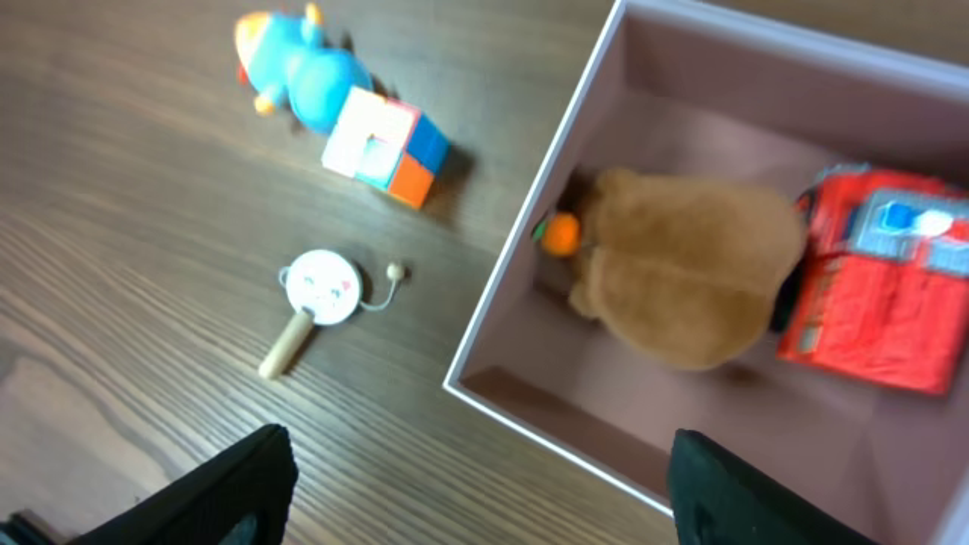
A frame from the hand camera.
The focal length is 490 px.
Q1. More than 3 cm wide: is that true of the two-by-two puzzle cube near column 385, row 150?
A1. yes

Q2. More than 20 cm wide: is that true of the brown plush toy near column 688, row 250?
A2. no

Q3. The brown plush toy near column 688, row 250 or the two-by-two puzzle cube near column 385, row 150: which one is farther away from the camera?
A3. The two-by-two puzzle cube is the more distant one.

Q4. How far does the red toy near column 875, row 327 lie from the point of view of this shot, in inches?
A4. About 7.6 in.

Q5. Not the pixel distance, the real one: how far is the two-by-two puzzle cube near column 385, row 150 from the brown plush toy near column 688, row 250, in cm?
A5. I get 17.3 cm.

